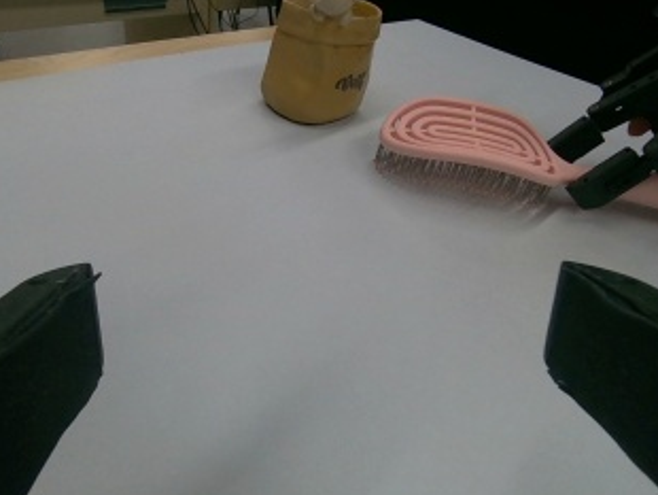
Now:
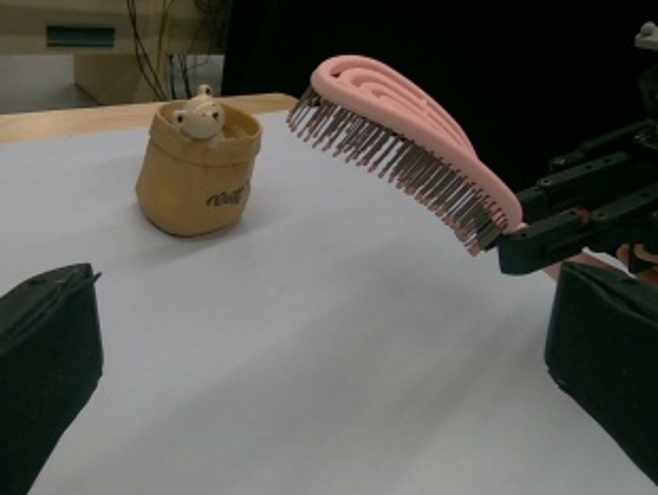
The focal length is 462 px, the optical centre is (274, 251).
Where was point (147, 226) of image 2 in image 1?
[276, 117]
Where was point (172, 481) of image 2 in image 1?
[367, 296]
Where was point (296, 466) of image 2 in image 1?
[471, 289]
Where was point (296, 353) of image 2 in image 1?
[444, 210]
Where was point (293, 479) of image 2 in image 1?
[472, 298]
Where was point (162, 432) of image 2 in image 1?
[345, 264]
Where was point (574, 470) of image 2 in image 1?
out of view
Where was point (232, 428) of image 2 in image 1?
[405, 262]
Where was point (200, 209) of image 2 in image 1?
[329, 93]
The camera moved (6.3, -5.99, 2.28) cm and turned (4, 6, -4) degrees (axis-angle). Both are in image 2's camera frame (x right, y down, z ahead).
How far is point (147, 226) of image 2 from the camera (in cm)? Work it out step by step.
Match in image 1: (276, 117)
Lens distortion: small
With the camera's turn undone = (276, 117) rotated by (-4, -6, 4) degrees = (236, 150)
Disparity in x = 236 - 147 = 89 px
Pixels from centre = 236 - 274 = -38 px
Depth = (focal length * move right - pixels from centre * move ahead) / disparity = (462 * 6.3 - (-38) * 2.28) / 89 = (2910.6 - (-86.64)) / 89 = 2997.24 / 89 = 33.7 cm
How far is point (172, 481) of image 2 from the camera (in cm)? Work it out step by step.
Match in image 1: (367, 296)
Lens distortion: small
With the camera's turn undone = (367, 296) rotated by (-4, -6, 4) degrees = (314, 333)
Disparity in y = 333 - 481 = -148 px
Pixels from centre = 333 - 251 = 82 px
Depth = (focal length * move down - pixels from centre * move ahead) / disparity = (462 * (-5.99) - 82 * 2.28) / (-148) = (-2767.38 - 186.96) / (-148) = -2954.34 / (-148) = 20.0 cm
